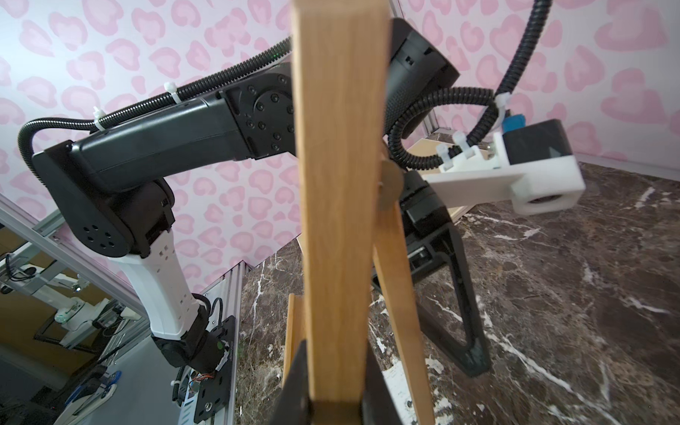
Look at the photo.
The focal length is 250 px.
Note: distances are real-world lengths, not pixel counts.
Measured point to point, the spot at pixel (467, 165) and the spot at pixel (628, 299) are 10.5 inches apart.
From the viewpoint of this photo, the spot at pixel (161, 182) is 12.6 inches away.
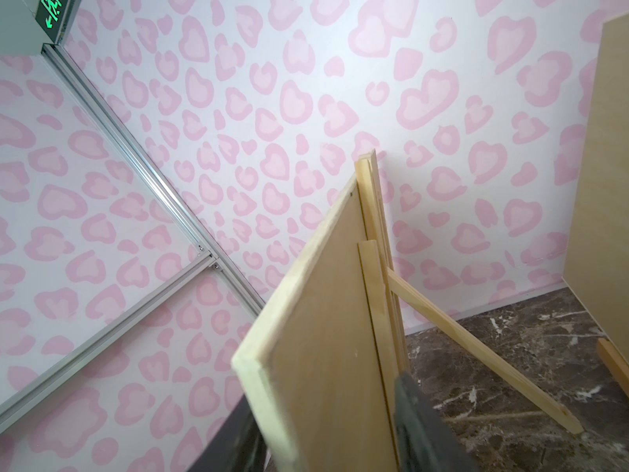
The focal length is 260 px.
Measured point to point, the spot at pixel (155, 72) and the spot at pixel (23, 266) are 16.6 inches apart.
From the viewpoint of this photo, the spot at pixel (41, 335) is 18.2 inches away.
